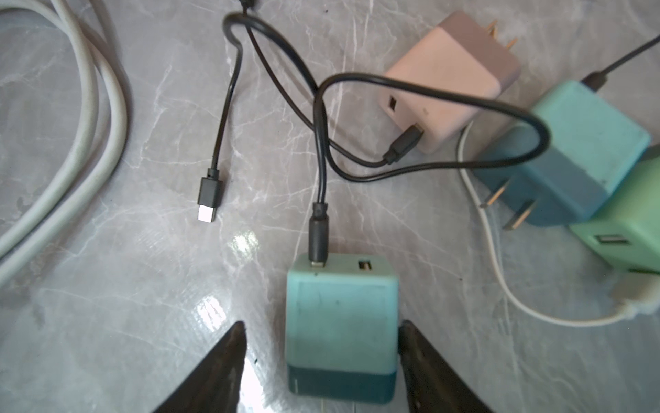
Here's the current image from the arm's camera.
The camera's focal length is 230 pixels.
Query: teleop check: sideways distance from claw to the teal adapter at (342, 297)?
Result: Right 0.7 centimetres.
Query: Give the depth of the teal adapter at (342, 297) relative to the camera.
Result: ~8.5 centimetres.
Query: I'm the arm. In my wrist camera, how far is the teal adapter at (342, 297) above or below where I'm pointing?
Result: Up 2.1 centimetres.
